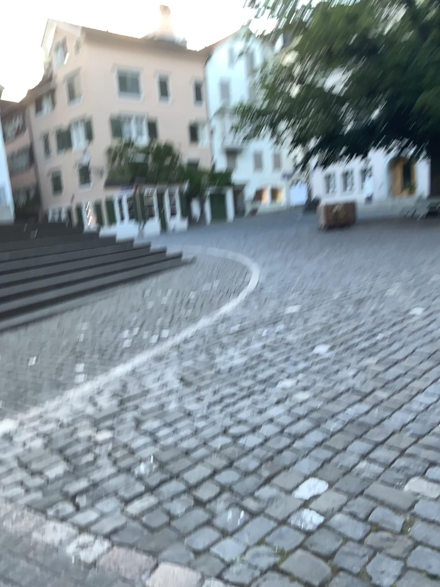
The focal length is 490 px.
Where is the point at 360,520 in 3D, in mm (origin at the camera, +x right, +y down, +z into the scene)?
(581, 962, 2006)

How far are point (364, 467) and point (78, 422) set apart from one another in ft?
6.15

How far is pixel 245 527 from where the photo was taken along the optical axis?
6.74 ft

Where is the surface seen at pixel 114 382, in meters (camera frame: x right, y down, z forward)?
(-0.82, 0.75, 3.83)

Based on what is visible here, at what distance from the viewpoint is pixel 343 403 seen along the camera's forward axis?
3125 mm

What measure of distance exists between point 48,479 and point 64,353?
2.08 m

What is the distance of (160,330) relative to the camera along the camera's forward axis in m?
4.89

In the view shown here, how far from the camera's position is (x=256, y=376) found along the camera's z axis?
373cm

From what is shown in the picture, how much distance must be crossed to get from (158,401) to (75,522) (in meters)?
1.35

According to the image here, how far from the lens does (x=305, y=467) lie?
96.7 inches

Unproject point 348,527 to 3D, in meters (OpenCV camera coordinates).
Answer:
(0.52, 0.97, 1.97)

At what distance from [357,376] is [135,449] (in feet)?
5.51

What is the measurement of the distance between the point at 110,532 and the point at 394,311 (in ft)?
11.9

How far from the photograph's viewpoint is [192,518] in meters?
2.16

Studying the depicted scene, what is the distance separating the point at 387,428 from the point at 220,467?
973 millimetres

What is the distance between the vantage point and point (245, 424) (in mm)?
2982

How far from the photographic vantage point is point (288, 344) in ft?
14.3

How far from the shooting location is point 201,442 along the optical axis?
9.20 ft
